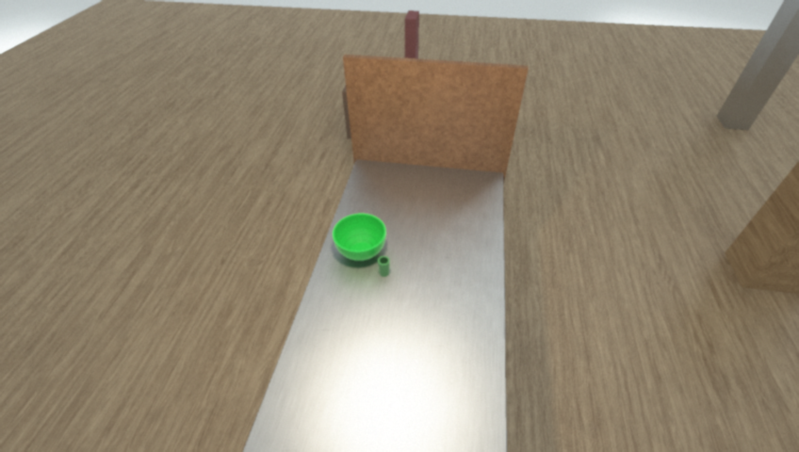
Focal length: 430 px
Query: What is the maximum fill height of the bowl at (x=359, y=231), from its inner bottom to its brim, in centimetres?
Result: 7.7
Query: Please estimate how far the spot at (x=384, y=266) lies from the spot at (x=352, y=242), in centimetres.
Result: 16.6
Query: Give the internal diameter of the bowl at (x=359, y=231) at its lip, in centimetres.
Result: 14.2
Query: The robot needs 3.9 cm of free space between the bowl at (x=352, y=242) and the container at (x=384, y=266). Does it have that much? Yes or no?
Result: no
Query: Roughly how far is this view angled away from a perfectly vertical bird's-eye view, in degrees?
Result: 45
